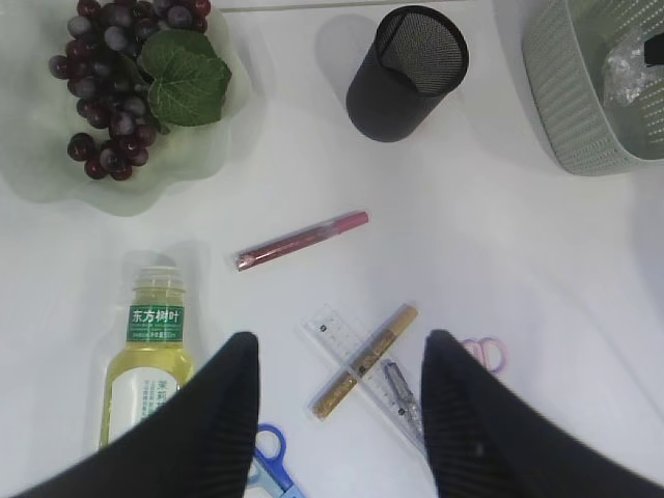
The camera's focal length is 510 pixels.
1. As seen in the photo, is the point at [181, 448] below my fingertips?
Yes.
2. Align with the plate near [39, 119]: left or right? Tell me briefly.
Left.
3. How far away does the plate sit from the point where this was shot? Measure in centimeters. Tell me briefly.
44.1 cm, roughly.
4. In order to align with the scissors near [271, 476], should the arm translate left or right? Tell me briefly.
Going by the photo, left.
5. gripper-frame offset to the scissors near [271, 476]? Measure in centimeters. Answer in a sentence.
Move the gripper 5.4 cm left, 26.7 cm down and 22.1 cm forward.
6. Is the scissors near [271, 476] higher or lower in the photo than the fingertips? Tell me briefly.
In the photo, the scissors near [271, 476] appears lower than the fingertips.
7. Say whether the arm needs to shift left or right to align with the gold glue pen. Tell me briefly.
Hmm, right.
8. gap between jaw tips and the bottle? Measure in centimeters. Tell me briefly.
Looks like 28.9 cm.
